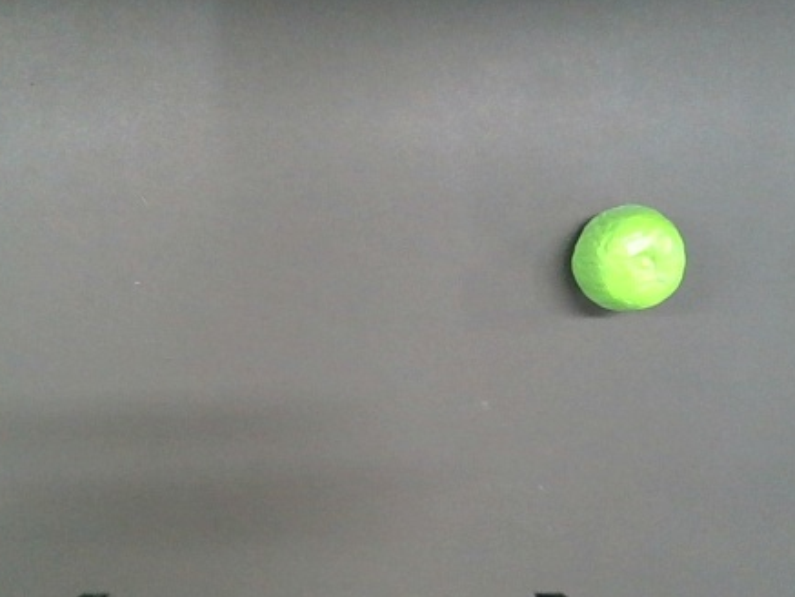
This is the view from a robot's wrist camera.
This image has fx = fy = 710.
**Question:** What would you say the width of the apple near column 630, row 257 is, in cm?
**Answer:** 7.7 cm

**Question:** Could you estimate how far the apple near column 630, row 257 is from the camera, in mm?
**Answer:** 471 mm

